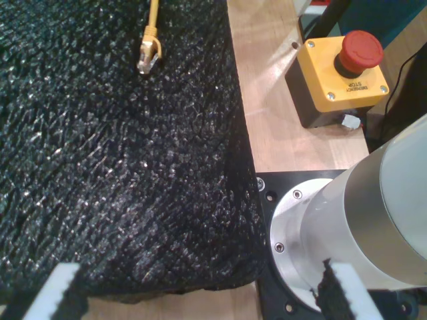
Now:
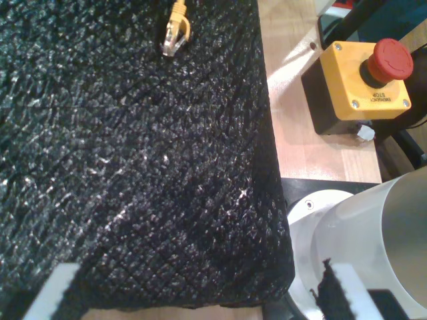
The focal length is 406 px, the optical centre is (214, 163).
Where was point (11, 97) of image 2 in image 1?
[7, 125]
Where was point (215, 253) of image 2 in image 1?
[191, 242]
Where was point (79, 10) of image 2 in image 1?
[62, 44]
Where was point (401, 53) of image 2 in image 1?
[370, 43]
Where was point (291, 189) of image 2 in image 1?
[280, 181]
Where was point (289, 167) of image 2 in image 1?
[277, 161]
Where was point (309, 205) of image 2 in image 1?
[297, 194]
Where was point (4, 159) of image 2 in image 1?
[4, 177]
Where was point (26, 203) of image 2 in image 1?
[24, 211]
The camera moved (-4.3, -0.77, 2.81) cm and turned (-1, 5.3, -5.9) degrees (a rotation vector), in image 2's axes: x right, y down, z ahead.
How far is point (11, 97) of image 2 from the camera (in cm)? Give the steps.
Match in image 1: (7, 125)
Lens distortion: small
Corrected for the turn = (7, 125) rotated by (1, -5.3, 5.9) degrees = (-38, 91)
Parallax in x = -38 - 11 = -49 px
Pixels from centre = -38 - 214 = -252 px
Depth = (focal length × move right - pixels from centre × move ahead) / parallax = (406 × (-4.3) - (-252) × 2.81) / (-49) = (-1745.8 - (-708.12)) / (-49) = -1037.68 / (-49) = 21.2 cm
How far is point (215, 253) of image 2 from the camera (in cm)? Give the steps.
Match in image 1: (191, 242)
Lens distortion: small
Corrected for the turn = (191, 242) rotated by (1, -5.3, 5.9) degrees = (145, 231)
Parallax in x = 145 - 215 = -70 px
Pixels from centre = 145 - 214 = -69 px
Depth = (focal length × move right - pixels from centre × move ahead) / parallax = (406 × (-4.3) - (-69) × 2.81) / (-70) = (-1745.8 - (-193.89)) / (-70) = -1551.91 / (-70) = 22.2 cm
